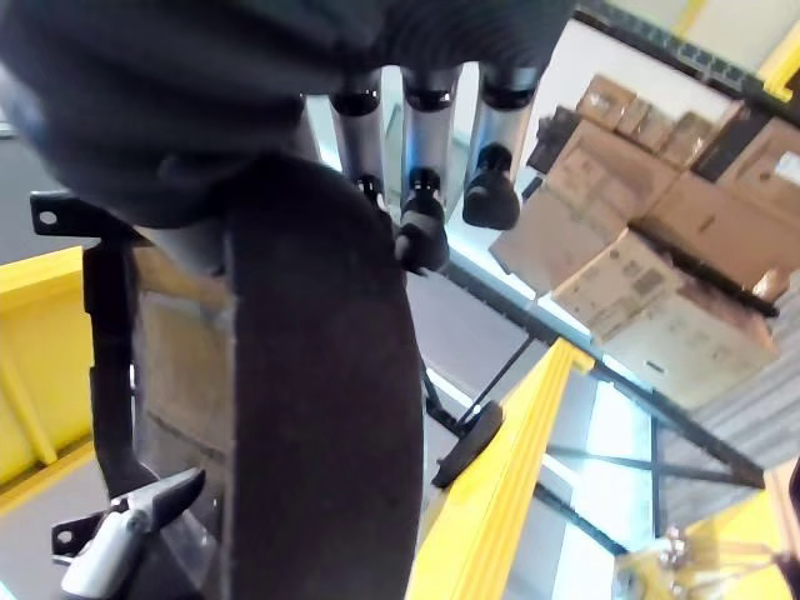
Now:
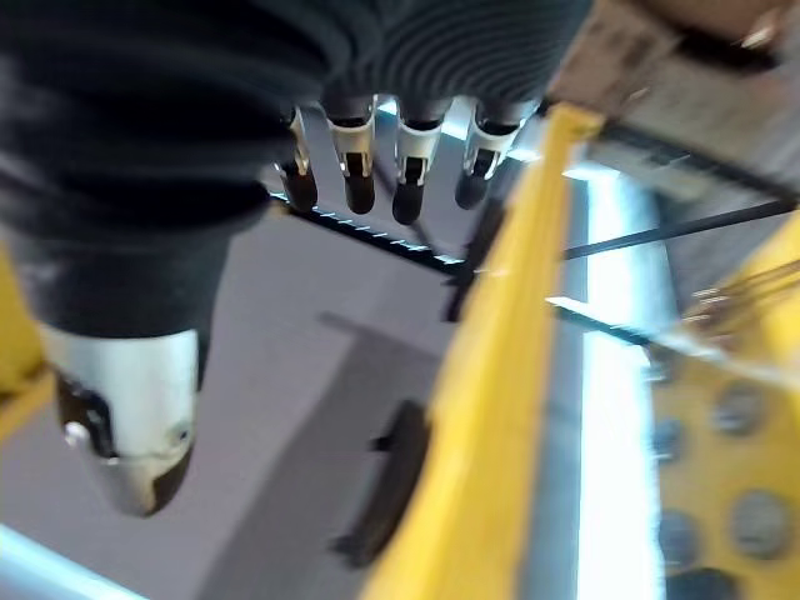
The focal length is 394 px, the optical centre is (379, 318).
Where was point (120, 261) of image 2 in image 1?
on the gripper
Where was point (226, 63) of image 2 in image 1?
on the gripper
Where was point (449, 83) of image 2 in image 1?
on the gripper
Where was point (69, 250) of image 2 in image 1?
on the gripper
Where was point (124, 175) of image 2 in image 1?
on the gripper
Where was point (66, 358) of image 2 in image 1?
on the gripper
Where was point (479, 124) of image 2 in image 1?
on the gripper
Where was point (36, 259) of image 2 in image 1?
on the gripper
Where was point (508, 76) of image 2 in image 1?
on the gripper
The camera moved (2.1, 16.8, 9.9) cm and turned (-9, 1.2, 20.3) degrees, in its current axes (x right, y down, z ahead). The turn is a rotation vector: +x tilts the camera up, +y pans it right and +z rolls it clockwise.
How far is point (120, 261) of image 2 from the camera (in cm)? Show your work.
Same point in image 1: it moves with the camera, so can't triangulate
Estimated depth: about 6.4 cm
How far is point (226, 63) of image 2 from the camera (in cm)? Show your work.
Same point in image 1: it moves with the camera, so can't triangulate
Estimated depth: about 5.3 cm
